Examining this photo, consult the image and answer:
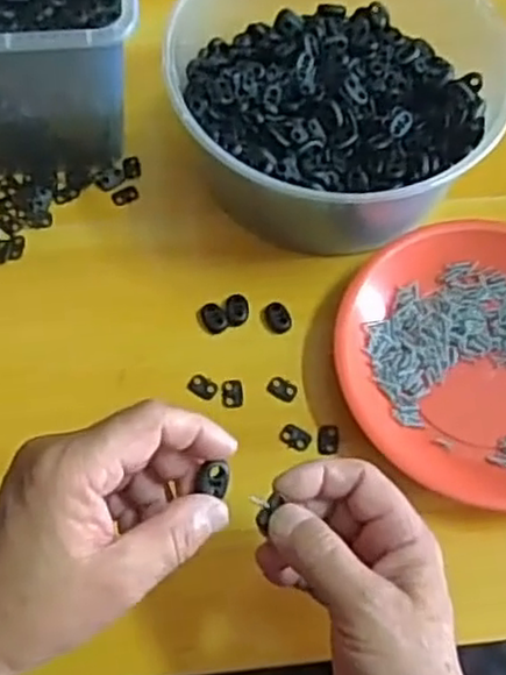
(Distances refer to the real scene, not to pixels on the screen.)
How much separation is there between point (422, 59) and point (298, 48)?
3.54 inches

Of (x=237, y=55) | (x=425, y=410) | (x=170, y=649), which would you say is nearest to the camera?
(x=170, y=649)

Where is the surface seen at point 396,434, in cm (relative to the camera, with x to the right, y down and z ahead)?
(8.7, 5.9, 49.4)

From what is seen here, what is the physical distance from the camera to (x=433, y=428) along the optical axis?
505mm

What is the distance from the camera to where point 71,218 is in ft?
1.889

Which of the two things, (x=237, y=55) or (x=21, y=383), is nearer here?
(x=21, y=383)

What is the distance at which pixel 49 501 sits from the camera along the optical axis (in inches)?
12.69

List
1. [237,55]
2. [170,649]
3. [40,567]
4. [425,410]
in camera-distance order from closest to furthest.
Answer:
[40,567], [170,649], [425,410], [237,55]

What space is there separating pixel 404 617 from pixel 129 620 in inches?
6.73

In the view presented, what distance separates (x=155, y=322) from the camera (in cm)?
53.7

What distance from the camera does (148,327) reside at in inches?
21.08

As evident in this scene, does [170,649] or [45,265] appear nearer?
[170,649]

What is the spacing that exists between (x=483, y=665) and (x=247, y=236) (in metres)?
0.354

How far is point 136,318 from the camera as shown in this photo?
1.765 ft

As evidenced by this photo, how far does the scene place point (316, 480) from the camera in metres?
0.386

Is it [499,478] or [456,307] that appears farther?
[456,307]

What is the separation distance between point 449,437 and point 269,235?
18.4 centimetres

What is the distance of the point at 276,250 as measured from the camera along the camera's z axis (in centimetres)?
56.4

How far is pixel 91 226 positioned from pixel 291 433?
8.05 inches

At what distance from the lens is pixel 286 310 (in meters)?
0.540

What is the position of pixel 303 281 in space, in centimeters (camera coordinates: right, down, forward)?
(3.4, -3.8, 54.9)

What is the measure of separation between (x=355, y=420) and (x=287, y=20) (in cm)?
30.6

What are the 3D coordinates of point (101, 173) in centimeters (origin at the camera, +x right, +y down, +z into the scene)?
(-10.9, -11.8, 59.1)
